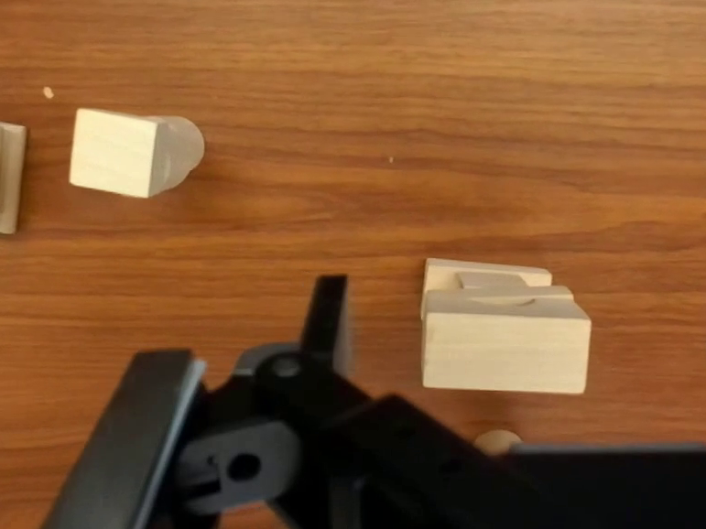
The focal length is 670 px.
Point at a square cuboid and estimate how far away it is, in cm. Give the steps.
Location: (114, 152)
Edge pixels: (133, 197), (141, 116)
Size in pixels = sqrt((141 - 133)**2 + (197 - 116)**2) = 81 px
Physical size ~ 3.2 cm
Distance from the camera = focal length * physical size / size in pixels = 670 * 3.2 / 81 = 26.5 cm
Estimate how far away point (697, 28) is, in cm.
32.9
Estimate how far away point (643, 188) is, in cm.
34.0
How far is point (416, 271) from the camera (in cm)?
34.6
